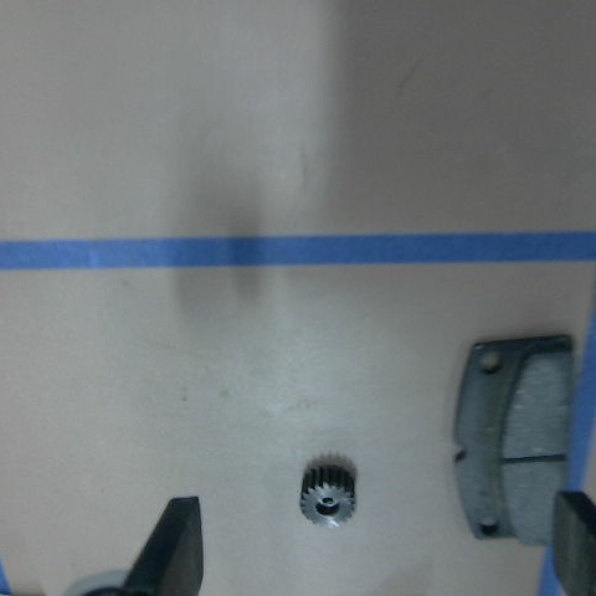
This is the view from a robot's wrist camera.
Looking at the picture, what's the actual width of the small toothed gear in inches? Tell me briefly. Approximately 0.8 inches.
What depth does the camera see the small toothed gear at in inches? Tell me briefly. 8.5 inches from the camera.
